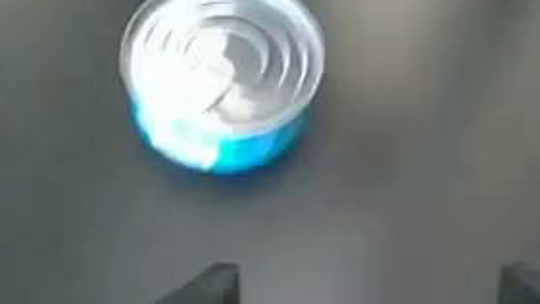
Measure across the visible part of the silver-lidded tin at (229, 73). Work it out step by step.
True size ≈ 8.3 cm
Opposite edges: (122, 73), (321, 73)
Apparent size = 321 - 122 = 199 px
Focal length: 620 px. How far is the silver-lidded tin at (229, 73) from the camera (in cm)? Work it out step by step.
Distance from the camera = focal length * true size / apparent size = 620 * 8.3 / 199 = 25.9 cm
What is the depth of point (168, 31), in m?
0.264
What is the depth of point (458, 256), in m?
0.278
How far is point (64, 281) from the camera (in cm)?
24.8
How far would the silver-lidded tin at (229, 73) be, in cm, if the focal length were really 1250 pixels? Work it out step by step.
Distance from the camera = focal length * true size / apparent size = 1250 * 8.3 / 199 = 52.1 cm
